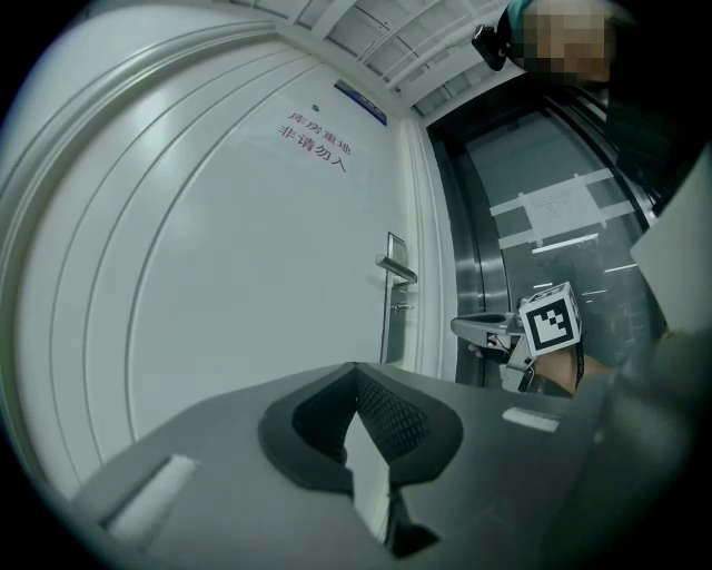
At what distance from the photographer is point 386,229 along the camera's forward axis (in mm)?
435

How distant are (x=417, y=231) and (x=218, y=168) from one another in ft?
1.657

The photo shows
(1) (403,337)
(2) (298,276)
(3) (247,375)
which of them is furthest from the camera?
(1) (403,337)

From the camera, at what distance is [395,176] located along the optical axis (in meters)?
0.527

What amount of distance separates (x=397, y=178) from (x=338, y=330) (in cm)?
54.3

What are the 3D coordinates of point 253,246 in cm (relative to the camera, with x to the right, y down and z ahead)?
(-16.0, -5.3, 23.2)

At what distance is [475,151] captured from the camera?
0.778 m

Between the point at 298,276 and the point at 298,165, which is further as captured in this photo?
the point at 298,165

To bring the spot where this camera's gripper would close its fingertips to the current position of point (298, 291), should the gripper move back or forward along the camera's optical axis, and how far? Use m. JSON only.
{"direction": "forward", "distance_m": 0.157}

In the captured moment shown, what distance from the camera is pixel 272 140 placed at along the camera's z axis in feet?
0.880

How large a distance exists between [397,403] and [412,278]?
0.325 meters

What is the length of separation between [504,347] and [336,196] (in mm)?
407

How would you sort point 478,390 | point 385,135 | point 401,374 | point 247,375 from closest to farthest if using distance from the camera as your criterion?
1. point 478,390
2. point 401,374
3. point 247,375
4. point 385,135

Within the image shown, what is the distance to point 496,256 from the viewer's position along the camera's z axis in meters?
0.611

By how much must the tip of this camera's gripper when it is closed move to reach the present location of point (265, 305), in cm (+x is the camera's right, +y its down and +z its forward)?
(-14.5, -1.6, 12.2)

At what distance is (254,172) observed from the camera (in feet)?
0.797

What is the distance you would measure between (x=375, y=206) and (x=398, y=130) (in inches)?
25.40

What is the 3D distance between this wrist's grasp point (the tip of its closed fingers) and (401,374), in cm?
2.8

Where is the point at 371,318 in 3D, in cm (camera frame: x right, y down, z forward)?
(3.1, 8.2, 35.1)

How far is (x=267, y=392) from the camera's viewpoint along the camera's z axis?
0.065 metres

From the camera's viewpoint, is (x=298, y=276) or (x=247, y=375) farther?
(x=298, y=276)

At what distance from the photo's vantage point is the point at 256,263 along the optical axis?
23.3cm

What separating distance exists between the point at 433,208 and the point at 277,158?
1.687 feet

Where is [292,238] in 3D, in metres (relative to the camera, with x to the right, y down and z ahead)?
(-0.112, -0.073, 0.274)

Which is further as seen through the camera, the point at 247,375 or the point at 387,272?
the point at 387,272

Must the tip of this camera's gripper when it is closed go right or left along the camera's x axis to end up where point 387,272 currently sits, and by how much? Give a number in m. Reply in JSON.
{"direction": "right", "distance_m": 0.068}

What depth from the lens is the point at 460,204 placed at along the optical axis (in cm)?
69.1
